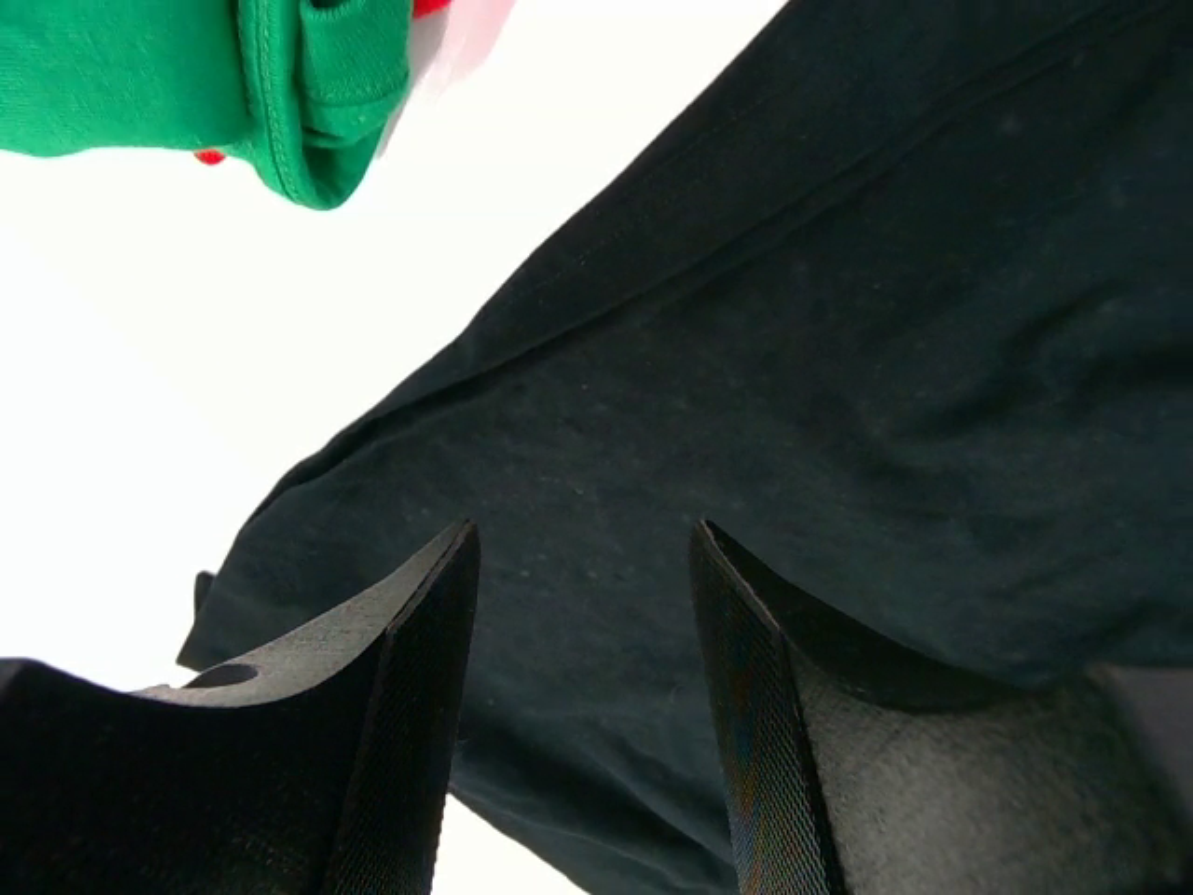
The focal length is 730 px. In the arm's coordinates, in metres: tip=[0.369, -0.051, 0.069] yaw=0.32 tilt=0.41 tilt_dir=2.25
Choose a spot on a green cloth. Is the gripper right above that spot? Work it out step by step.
Green cloth: pixel (287, 84)
Spot straight below the gripper: (617, 412)
Offset right in the image ~ -0.059 m
Offset up in the image ~ 0.083 m
Image right, in the arm's axes = (cos(yaw), sin(yaw)) = (cos(0.32), sin(0.32)) = (0.949, 0.315)
Image up, in the arm's axes = (-sin(yaw), cos(yaw)) = (-0.315, 0.949)
Move = offset right * image right + offset up * image up = -0.059 * (0.949, 0.315) + 0.083 * (-0.315, 0.949) = (-0.082, 0.060) m
Target = tip + move = (0.369, -0.051) + (-0.082, 0.060) = (0.287, 0.009) m
Distance to move = sqrt((-0.082)**2 + 0.060**2) = 0.102 m
Lined up (within 0.02 m)? 0.102 >= 0.02, so no
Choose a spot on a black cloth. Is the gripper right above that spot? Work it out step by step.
Black cloth: pixel (867, 325)
Spot straight below the gripper: (617, 412)
Offset right in the image ~ 0.062 m
Offset up in the image ~ 0.030 m
Image right, in the arm's axes = (cos(yaw), sin(yaw)) = (cos(0.32), sin(0.32)) = (0.949, 0.315)
Image up, in the arm's axes = (-sin(yaw), cos(yaw)) = (-0.315, 0.949)
Move = offset right * image right + offset up * image up = 0.062 * (0.949, 0.315) + 0.030 * (-0.315, 0.949) = (0.049, 0.048) m
Target = tip + move = (0.369, -0.051) + (0.049, 0.048) = (0.418, -0.003) m
Distance to move = sqrt(0.049**2 + 0.048**2) = 0.069 m
Lined up (within 0.02 m)? 0.069 >= 0.02, so no
